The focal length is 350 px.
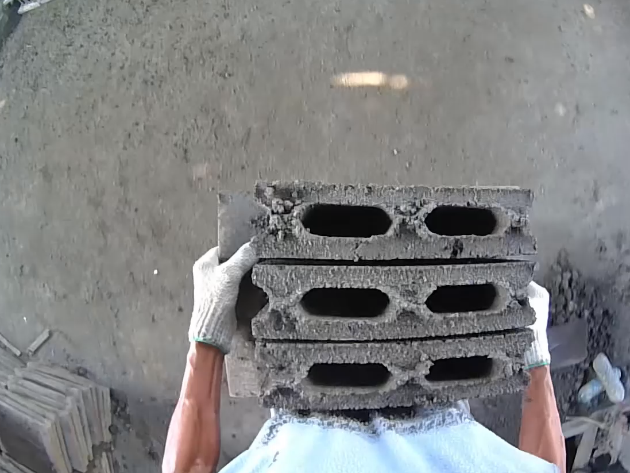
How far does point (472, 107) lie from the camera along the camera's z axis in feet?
4.30

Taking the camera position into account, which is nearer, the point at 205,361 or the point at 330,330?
the point at 330,330

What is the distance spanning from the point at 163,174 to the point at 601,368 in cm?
216.9

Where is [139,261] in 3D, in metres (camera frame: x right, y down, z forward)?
(-0.740, 0.113, 1.357)

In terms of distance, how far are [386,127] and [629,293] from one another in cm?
151.0

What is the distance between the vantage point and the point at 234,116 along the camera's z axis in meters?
1.39

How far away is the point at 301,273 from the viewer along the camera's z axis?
326 mm

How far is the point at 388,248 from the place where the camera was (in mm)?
325

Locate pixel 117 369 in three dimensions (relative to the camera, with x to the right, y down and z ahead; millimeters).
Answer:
(-896, 607, 1333)

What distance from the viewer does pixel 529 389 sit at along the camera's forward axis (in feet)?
1.29

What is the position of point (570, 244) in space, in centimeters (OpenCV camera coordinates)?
(111.0, 5.1, 124.9)

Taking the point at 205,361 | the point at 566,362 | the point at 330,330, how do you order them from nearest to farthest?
the point at 330,330 < the point at 205,361 < the point at 566,362

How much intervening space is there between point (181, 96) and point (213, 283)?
4.156ft

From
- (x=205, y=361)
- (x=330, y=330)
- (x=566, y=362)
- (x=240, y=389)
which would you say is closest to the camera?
(x=330, y=330)

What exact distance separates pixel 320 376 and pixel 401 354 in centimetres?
11.0

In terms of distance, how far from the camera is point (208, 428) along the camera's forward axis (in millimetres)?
377

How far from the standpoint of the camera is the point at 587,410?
117.4 cm

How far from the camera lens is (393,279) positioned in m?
0.32

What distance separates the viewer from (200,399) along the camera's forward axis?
38.6 centimetres

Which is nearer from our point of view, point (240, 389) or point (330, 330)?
point (330, 330)

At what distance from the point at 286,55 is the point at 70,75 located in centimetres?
124.1

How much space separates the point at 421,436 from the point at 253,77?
1.44 meters
